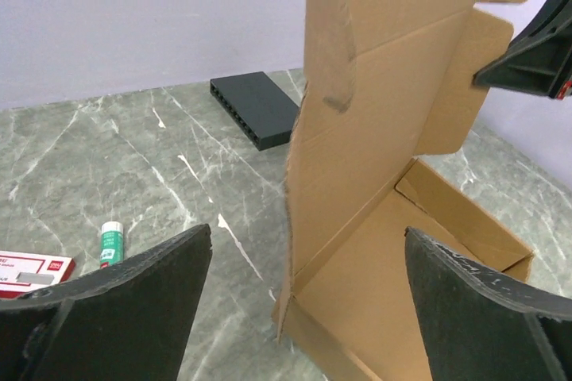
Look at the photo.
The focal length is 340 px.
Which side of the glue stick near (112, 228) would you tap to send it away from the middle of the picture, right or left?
right

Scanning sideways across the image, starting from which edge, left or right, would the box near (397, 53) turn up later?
left

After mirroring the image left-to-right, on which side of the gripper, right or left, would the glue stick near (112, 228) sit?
right

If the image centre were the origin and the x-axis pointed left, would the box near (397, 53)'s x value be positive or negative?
negative

